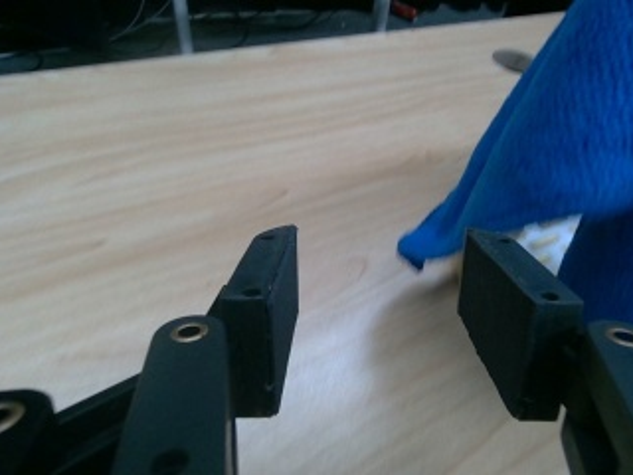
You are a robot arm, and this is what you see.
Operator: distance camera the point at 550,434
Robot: Approx. 16.9 cm
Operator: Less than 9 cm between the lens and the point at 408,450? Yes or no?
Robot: No
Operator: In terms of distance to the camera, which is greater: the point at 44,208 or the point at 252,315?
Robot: The point at 44,208
